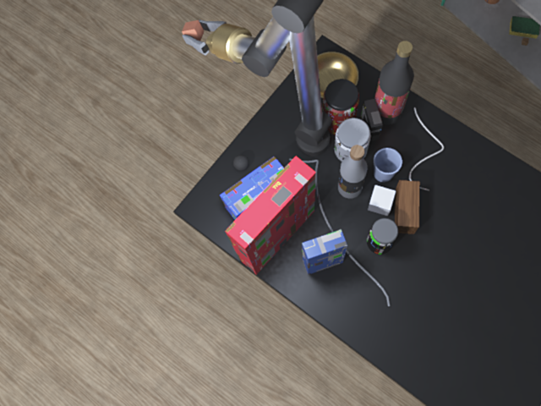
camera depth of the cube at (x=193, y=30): 1.3 meters
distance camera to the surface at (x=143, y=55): 2.5 meters
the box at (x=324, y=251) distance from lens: 1.2 meters
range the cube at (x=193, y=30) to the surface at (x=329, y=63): 0.4 meters
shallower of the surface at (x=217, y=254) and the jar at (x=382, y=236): the jar at (x=382, y=236)
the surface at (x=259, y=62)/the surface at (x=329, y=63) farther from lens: the surface at (x=329, y=63)
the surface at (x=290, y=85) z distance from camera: 1.6 meters
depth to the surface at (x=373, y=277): 1.4 meters
